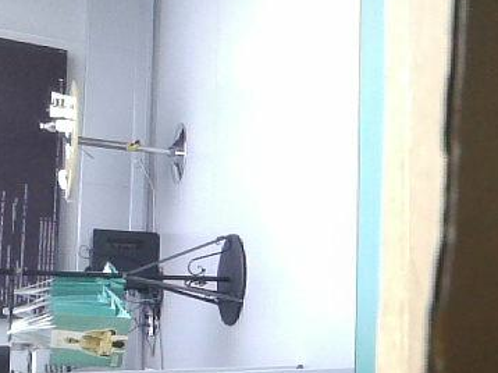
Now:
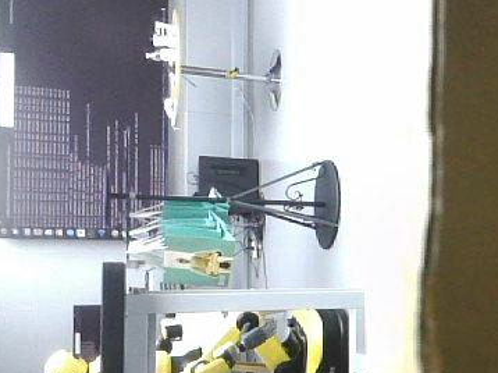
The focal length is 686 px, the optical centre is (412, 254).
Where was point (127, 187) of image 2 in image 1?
[11, 261]
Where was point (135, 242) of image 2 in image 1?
[19, 321]
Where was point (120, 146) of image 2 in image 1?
[6, 219]
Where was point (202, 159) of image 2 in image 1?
[97, 232]
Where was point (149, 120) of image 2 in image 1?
[40, 192]
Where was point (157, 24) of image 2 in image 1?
[54, 95]
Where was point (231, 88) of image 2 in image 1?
[131, 160]
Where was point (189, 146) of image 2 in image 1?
[83, 219]
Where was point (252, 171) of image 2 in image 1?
[151, 245]
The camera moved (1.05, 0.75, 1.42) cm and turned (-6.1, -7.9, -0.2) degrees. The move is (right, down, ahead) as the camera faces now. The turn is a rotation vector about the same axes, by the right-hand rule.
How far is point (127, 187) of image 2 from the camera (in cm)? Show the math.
Match in image 1: (11, 261)
Lens distortion: too large to triangulate
Estimated depth ≈ 428.3 cm
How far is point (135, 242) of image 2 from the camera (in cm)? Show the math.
Match in image 1: (19, 321)
Lens distortion: small
With the camera's turn undone = (19, 321) rotated by (6.1, 7.9, 0.2) degrees = (137, 245)
Parallax in y = 245 − 242 = 3 px, too small to triangulate
Estimated depth ≈ 311.0 cm
